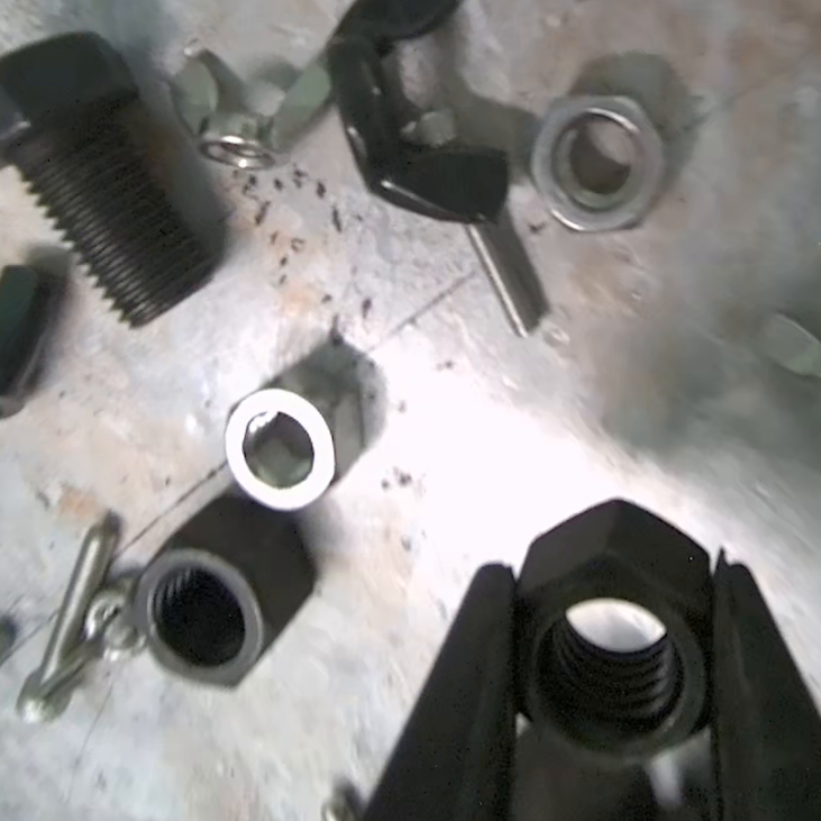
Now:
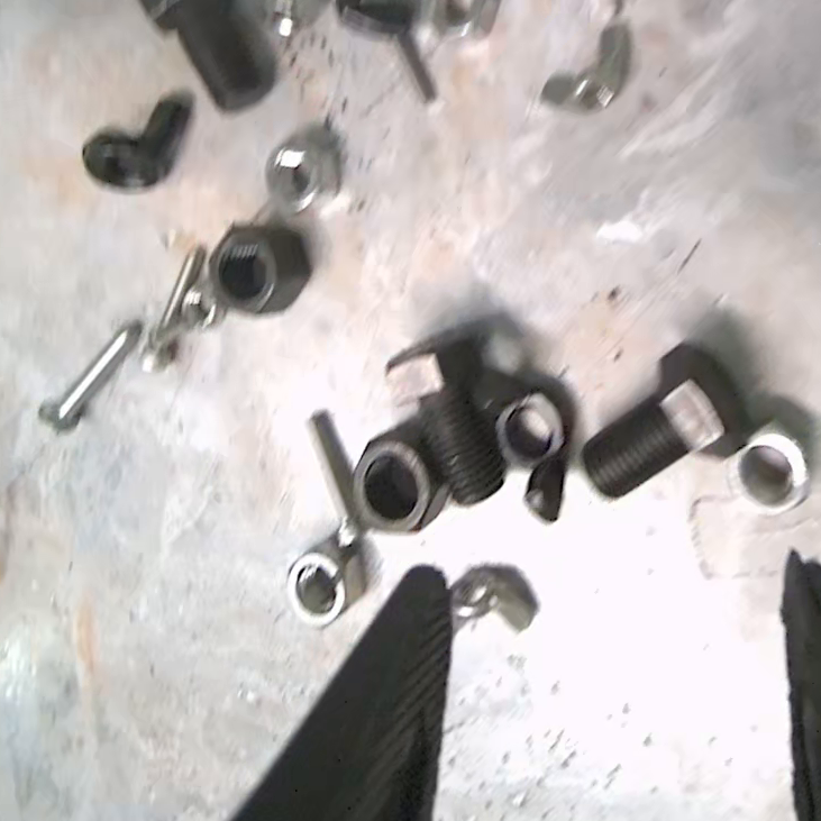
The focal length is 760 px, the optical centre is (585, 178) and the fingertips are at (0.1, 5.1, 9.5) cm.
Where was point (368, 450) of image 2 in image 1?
out of view
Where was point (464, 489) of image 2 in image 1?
out of view
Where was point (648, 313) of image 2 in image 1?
out of view
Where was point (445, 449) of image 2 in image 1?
out of view
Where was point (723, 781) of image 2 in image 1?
out of view
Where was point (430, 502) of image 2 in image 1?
out of view
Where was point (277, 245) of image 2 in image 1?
[258, 573]
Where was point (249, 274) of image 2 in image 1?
[214, 633]
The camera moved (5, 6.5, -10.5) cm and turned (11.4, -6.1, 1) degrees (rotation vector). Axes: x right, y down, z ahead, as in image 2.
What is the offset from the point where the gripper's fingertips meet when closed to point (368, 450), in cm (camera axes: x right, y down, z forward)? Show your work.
Same point in image 1: out of view, so can't triangulate
Depth: about 20.8 cm
Right of the camera: about -6.0 cm
Down from the camera: about 7.0 cm
From the fingertips = (right, down, depth) - fingertips = (-6.0, 7.0, 20.8) - (0.1, 5.1, 9.5) = (-6.1, 1.9, 11.3) cm
Is that point where the fingertips would close? no
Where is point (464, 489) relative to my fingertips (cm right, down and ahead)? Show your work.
Same point in image 1: out of view, so can't triangulate
Depth: about 20.0 cm
Right of the camera: about -3.2 cm
Down from the camera: about 7.7 cm
From the fingertips = (right, down, depth) - fingertips = (-3.2, 7.7, 20.0) - (0.1, 5.1, 9.5) = (-3.3, 2.6, 10.5) cm
Is that point where the fingertips would close? no
